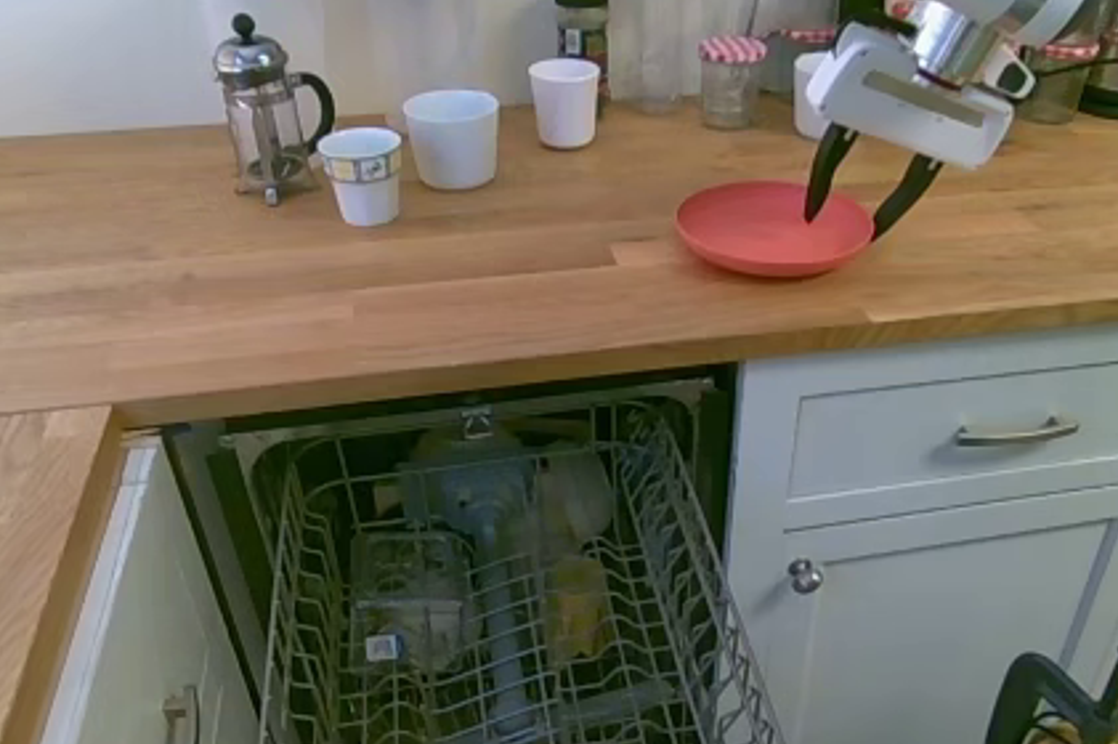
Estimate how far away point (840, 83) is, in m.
0.89
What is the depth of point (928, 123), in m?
0.94
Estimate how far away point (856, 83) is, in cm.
89.6
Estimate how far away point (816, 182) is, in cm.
97.4
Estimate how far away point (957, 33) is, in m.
0.86
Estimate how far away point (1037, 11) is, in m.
0.77
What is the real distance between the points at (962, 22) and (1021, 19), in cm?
8.9
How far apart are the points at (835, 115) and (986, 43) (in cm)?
13.5
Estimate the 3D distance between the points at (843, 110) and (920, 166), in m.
0.12
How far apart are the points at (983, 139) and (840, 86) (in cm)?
16.6
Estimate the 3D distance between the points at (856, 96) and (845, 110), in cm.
1.4
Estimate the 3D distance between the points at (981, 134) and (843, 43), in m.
0.17
